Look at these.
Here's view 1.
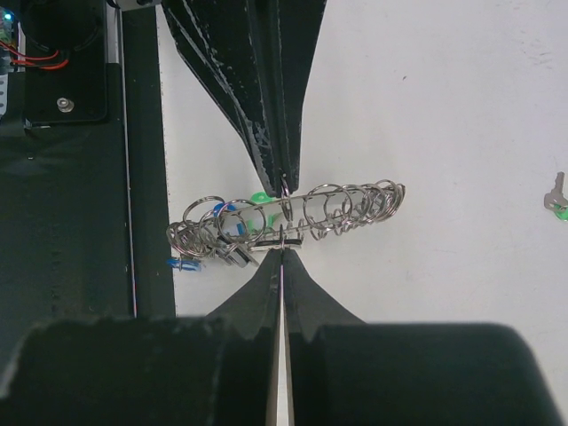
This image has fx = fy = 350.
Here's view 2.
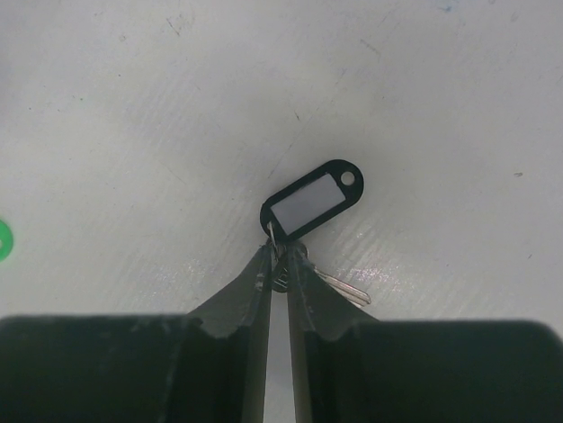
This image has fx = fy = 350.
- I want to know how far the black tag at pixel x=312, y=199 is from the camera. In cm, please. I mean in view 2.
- 15.4 cm.
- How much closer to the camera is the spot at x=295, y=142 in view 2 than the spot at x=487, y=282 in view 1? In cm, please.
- 20.7 cm.
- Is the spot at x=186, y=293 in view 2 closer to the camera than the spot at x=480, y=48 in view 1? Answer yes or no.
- Yes.
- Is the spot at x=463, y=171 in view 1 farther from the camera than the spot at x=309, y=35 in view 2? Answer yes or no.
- Yes.
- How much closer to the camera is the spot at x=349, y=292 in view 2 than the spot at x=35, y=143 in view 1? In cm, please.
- 15.6 cm.
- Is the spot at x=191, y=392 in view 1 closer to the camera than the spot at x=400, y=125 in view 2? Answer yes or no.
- Yes.
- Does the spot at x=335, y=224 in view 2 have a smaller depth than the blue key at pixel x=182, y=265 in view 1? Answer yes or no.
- Yes.
